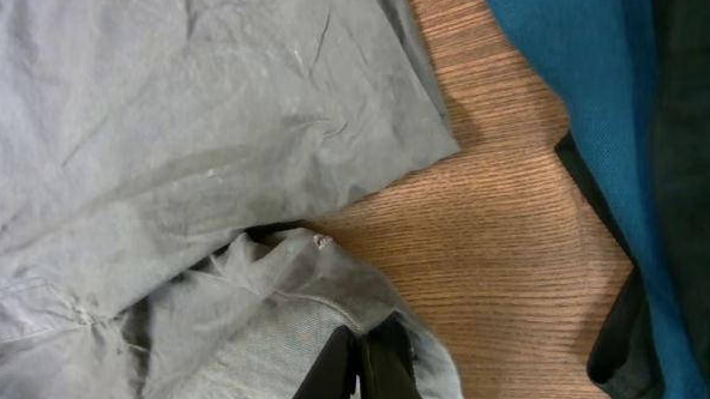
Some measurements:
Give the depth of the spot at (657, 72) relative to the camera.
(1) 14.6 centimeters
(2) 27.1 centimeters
1
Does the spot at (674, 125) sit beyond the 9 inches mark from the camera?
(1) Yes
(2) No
2
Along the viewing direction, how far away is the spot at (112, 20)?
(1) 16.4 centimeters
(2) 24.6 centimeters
2
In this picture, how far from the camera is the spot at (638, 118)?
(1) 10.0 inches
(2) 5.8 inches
2
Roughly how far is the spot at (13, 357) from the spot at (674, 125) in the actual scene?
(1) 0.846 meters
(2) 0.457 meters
2
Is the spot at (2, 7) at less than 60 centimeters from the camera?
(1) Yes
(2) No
1
